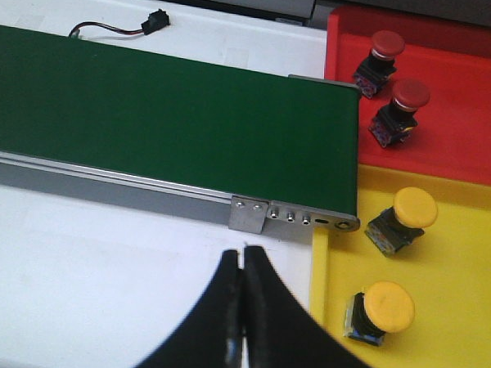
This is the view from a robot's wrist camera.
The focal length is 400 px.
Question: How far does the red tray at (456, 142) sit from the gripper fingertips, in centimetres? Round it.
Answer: Roughly 45 centimetres

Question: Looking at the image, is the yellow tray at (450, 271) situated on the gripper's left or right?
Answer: Right

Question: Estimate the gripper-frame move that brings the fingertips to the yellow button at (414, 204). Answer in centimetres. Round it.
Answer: Right: 15 centimetres; down: 8 centimetres; forward: 22 centimetres

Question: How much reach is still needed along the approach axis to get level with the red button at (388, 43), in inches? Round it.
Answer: Roughly 15 inches

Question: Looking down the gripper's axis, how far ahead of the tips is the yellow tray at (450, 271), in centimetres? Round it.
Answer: Roughly 24 centimetres

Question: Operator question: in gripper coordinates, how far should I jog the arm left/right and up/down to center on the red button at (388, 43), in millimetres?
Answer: Right: 159 millimetres; up: 44 millimetres

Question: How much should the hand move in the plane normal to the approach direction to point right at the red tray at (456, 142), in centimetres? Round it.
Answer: Right: 25 centimetres; down: 7 centimetres

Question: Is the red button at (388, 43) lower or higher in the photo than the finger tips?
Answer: Higher

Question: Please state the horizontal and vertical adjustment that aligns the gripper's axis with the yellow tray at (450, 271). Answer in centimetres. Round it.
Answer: Right: 20 centimetres; down: 16 centimetres

